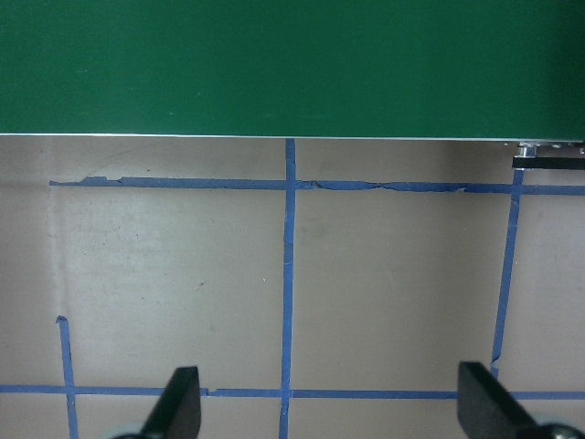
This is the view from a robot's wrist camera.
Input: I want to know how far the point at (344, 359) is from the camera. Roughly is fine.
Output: About 0.48 meters.
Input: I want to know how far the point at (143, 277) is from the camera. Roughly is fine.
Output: About 0.46 meters.
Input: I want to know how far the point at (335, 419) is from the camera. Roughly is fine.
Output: About 0.49 meters.
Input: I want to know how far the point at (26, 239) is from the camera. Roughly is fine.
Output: About 0.45 meters.
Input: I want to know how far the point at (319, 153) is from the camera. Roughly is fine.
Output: About 0.44 meters.
